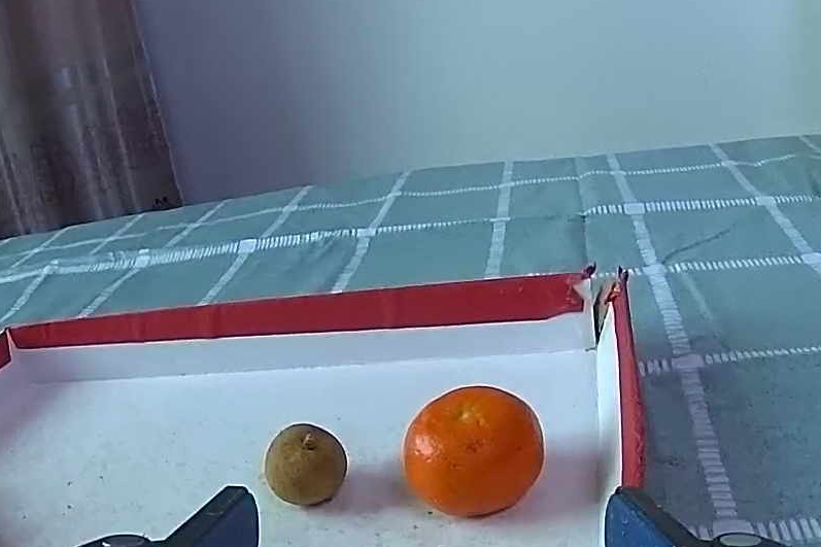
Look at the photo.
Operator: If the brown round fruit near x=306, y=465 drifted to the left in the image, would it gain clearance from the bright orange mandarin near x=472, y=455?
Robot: yes
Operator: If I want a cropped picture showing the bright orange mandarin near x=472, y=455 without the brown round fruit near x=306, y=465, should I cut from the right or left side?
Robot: left
